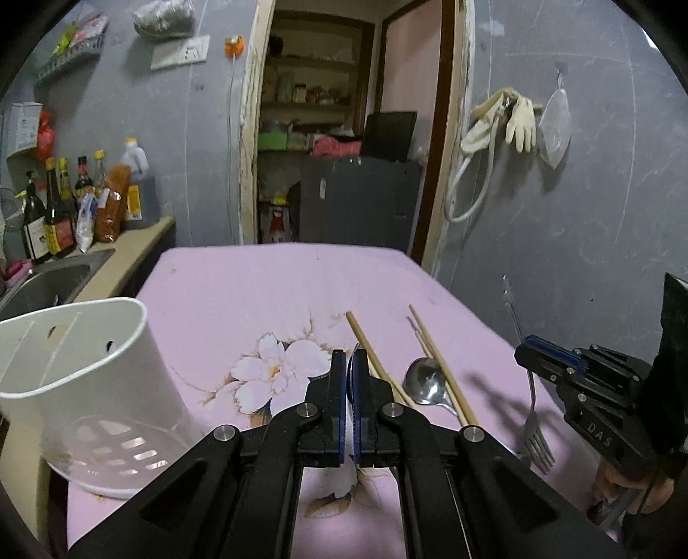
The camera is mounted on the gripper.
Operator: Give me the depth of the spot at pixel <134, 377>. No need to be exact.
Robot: 8 centimetres.
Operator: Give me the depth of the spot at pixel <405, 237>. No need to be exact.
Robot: 140 centimetres.
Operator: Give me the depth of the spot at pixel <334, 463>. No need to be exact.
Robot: 7 centimetres.
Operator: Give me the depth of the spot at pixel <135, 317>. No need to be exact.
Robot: 10 centimetres.
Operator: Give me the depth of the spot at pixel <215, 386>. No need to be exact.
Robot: 21 centimetres.
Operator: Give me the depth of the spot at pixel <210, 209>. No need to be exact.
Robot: 68 centimetres.
